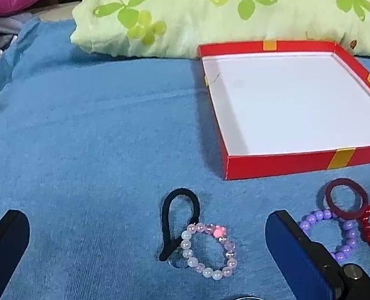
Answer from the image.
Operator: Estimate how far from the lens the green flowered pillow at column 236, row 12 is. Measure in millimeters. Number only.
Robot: 427
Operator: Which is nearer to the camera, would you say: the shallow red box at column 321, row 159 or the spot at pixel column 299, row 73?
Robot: shallow red box at column 321, row 159
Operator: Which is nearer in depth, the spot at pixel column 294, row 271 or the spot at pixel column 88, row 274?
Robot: spot at pixel column 294, row 271
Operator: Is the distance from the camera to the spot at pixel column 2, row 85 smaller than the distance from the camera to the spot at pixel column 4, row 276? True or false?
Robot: False.
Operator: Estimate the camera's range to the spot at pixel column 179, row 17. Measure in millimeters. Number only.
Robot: 427
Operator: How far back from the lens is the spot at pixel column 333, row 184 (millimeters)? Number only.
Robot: 249
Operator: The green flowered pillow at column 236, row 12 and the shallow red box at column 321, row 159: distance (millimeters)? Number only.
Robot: 298
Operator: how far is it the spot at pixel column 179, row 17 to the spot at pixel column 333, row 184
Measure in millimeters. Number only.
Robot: 348
